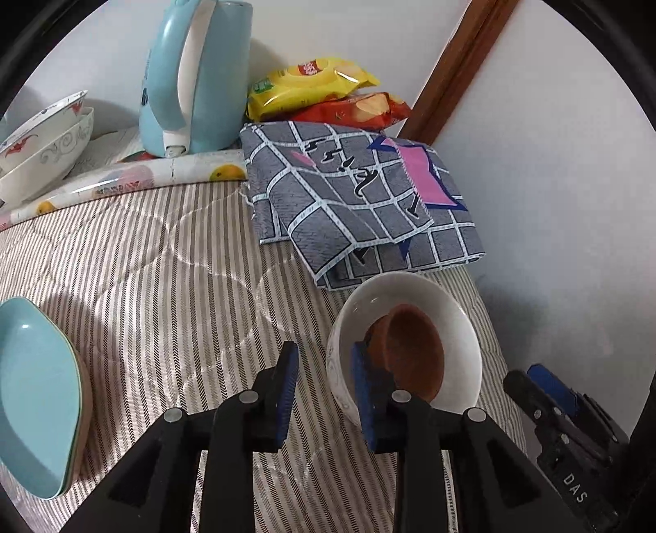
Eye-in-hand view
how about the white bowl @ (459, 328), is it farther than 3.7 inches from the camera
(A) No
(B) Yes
(B)

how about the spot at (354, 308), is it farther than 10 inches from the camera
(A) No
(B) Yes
(A)

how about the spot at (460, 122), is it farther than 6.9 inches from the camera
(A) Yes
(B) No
(A)

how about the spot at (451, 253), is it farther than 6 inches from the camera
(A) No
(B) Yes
(B)

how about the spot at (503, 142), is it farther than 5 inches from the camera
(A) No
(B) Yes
(B)

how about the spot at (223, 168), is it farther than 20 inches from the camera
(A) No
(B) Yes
(A)

